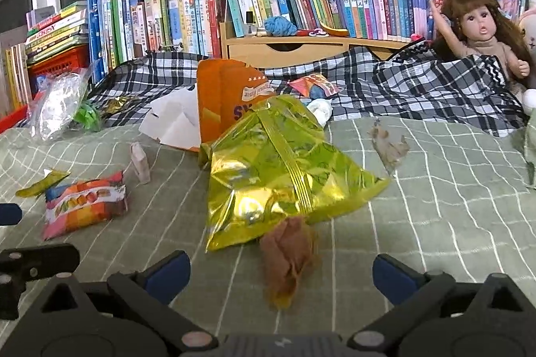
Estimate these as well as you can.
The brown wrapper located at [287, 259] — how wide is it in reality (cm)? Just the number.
3.1
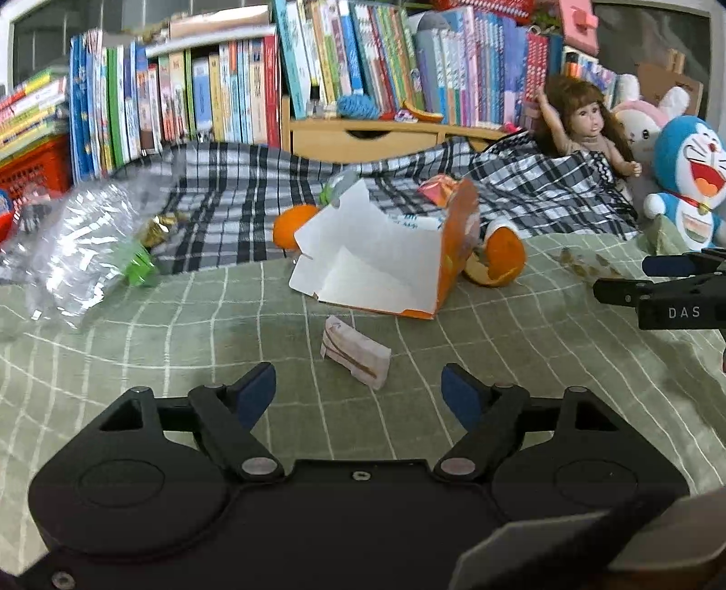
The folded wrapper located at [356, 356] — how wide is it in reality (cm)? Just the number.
2.2
